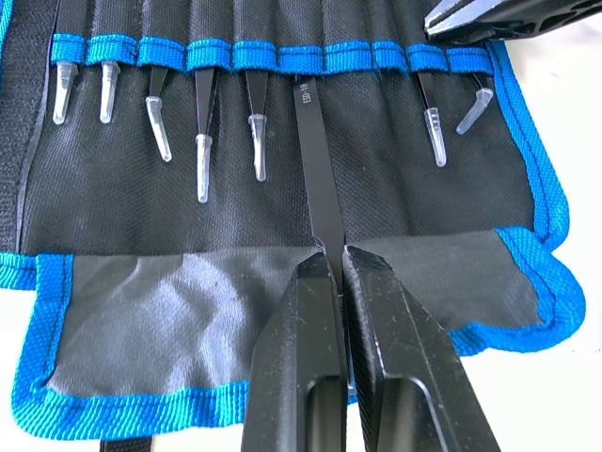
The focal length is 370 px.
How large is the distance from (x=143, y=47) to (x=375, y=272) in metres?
0.12

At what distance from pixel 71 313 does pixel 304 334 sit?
0.282 feet

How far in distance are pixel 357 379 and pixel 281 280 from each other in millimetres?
48

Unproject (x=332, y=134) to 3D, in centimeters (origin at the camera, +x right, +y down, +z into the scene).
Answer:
(1.2, -3.5, 14.2)

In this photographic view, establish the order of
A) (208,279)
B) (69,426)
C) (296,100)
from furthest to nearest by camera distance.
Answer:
(296,100) → (208,279) → (69,426)

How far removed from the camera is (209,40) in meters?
0.14

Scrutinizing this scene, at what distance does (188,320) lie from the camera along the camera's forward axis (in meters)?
0.11

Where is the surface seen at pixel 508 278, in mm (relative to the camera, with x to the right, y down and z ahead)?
(66, 17, 118)

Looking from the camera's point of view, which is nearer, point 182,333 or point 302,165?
point 182,333

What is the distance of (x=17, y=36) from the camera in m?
0.14

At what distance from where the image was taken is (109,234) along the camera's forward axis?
0.12 metres

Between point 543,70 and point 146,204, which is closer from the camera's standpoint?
point 146,204

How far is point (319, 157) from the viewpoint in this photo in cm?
13.3

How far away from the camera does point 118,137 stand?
5.14 inches

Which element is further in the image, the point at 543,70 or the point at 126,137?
the point at 543,70

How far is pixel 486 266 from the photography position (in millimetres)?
121

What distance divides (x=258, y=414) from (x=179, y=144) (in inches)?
4.20

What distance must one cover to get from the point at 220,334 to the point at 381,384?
59mm

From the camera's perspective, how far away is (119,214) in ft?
0.41

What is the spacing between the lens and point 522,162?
0.498ft

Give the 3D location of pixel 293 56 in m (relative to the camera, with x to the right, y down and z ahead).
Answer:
(-0.004, -0.068, 0.149)

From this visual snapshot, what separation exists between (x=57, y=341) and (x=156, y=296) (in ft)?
0.10

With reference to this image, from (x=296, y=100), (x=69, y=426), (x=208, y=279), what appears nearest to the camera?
(x=69, y=426)
